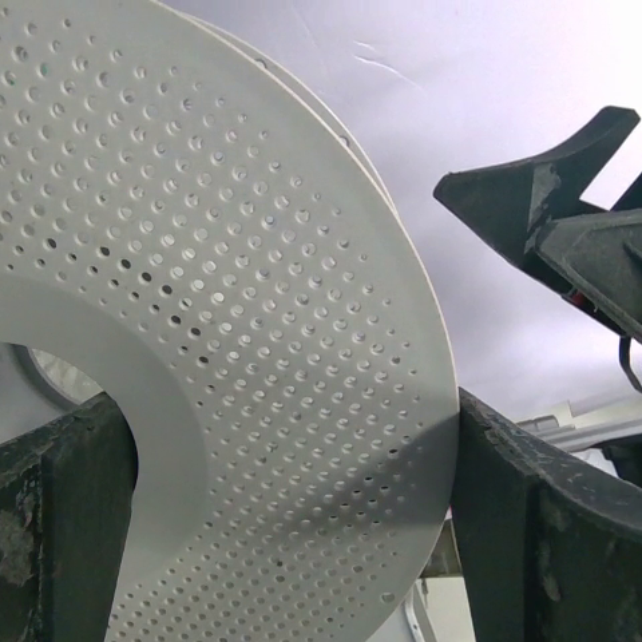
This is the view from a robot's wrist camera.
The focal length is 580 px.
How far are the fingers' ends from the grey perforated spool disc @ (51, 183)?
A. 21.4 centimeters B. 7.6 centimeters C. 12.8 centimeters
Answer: B
